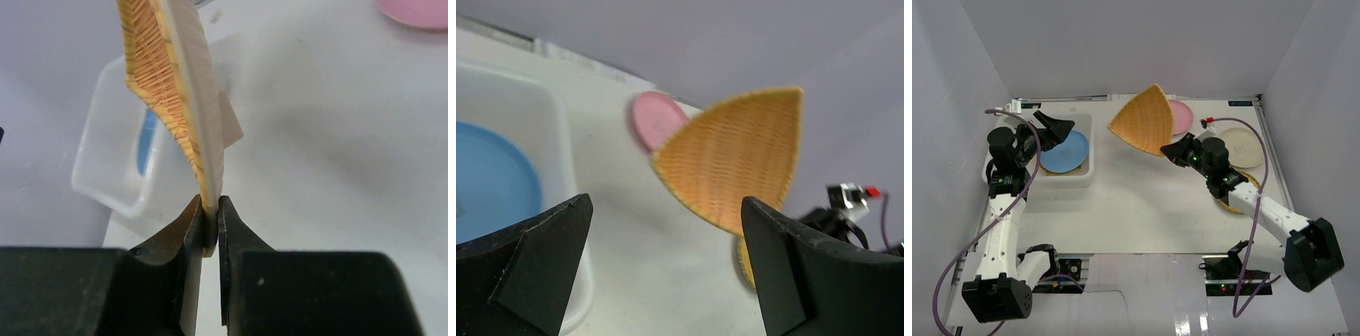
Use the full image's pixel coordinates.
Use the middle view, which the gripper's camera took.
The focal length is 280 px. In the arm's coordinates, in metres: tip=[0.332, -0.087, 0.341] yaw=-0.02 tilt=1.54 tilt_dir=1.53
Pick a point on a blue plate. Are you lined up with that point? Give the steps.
Blue plate: at (491, 182)
Going straight down, the gripper lands at: (502, 298)
Error right in the image ≈ -0.069 m
Error up in the image ≈ 0.121 m
Image right, in the arm's axes = (cos(yaw), sin(yaw)) = (cos(-0.02), sin(-0.02)) = (1.000, -0.020)
Image up, in the arm's axes = (-sin(yaw), cos(yaw)) = (0.020, 1.000)
Move = error right · image right + error up · image up = -0.069 · (1.000, -0.020) + 0.121 · (0.020, 1.000) = (-0.067, 0.122) m
New position = tip + move = (0.332, -0.087) + (-0.067, 0.122) = (0.265, 0.035) m
Length of the move = √((-0.067)² + 0.122²) = 0.139 m
Lined up (within 0.02 m)? 0.139 ≥ 0.02, so no
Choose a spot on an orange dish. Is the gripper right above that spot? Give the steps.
Orange dish: at (736, 161)
Going straight down, the gripper lands at: (502, 298)
Error right in the image ≈ 0.170 m
Error up in the image ≈ 0.158 m
Image right, in the arm's axes = (cos(yaw), sin(yaw)) = (cos(-0.02), sin(-0.02)) = (1.000, -0.020)
Image up, in the arm's axes = (-sin(yaw), cos(yaw)) = (0.020, 1.000)
Move = error right · image right + error up · image up = 0.170 · (1.000, -0.020) + 0.158 · (0.020, 1.000) = (0.173, 0.155) m
New position = tip + move = (0.332, -0.087) + (0.173, 0.155) = (0.505, 0.068) m
Length of the move = √(0.173² + 0.155²) = 0.232 m
Lined up (within 0.02 m)? 0.232 ≥ 0.02, so no
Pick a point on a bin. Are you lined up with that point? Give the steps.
Bin: at (554, 140)
Going straight down, the gripper lands at: (502, 298)
Error right in the image ≈ -0.028 m, ignoring height (the point only appears right of the landing spot because of the viewpoint)
Error up in the image ≈ 0.172 m
Image right, in the arm's axes = (cos(yaw), sin(yaw)) = (cos(-0.02), sin(-0.02)) = (1.000, -0.020)
Image up, in the arm's axes = (-sin(yaw), cos(yaw)) = (0.020, 1.000)
Move = error right · image right + error up · image up = -0.028 · (1.000, -0.020) + 0.172 · (0.020, 1.000) = (-0.025, 0.173) m
New position = tip + move = (0.332, -0.087) + (-0.025, 0.173) = (0.307, 0.086) m
Length of the move = √((-0.025)² + 0.173²) = 0.175 m
Lined up (within 0.02 m)? 0.175 ≥ 0.02, so no
